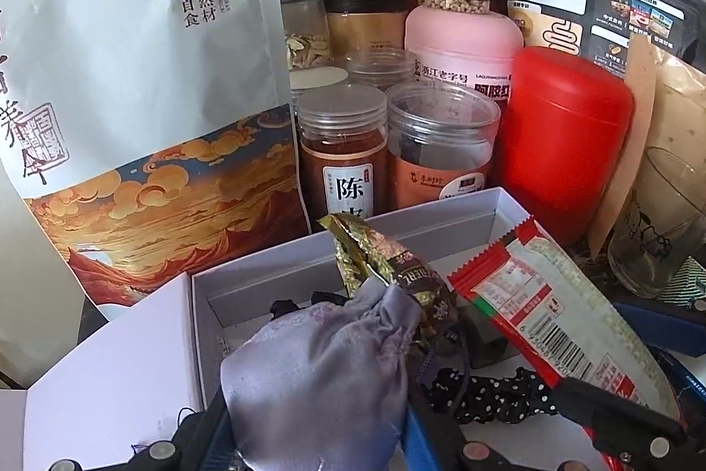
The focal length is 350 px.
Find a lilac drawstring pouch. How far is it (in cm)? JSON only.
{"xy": [320, 393], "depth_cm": 9.5}
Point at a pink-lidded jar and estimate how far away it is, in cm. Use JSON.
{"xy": [463, 41], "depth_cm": 20.7}
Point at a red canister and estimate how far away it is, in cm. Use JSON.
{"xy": [563, 141], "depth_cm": 18.9}
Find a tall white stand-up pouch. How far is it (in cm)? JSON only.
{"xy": [119, 66], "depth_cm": 12.3}
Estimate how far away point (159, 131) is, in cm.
15.1
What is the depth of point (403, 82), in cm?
23.8
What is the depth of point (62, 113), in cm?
12.7
